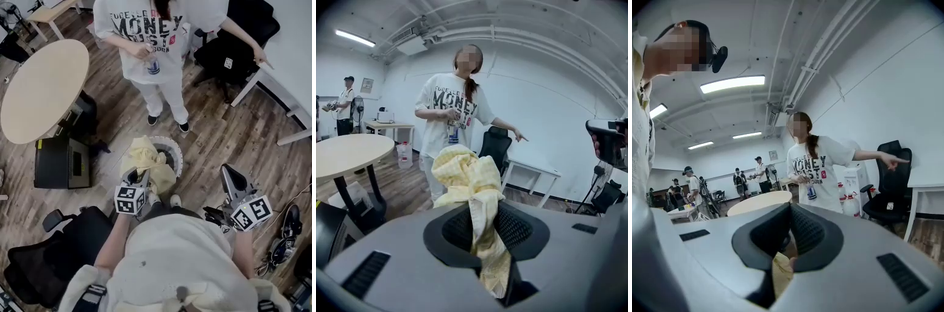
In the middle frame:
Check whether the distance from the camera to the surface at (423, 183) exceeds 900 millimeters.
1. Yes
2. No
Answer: 1.
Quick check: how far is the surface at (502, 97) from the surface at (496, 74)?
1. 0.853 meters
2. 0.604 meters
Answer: 2.
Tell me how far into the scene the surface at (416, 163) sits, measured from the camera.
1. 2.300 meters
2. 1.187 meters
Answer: 1.
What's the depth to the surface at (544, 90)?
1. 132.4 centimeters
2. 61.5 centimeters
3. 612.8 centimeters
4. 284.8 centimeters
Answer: 1.
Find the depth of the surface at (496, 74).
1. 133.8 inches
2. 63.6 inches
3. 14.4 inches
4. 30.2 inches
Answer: 2.
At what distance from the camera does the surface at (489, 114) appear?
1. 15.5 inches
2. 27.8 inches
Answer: 2.
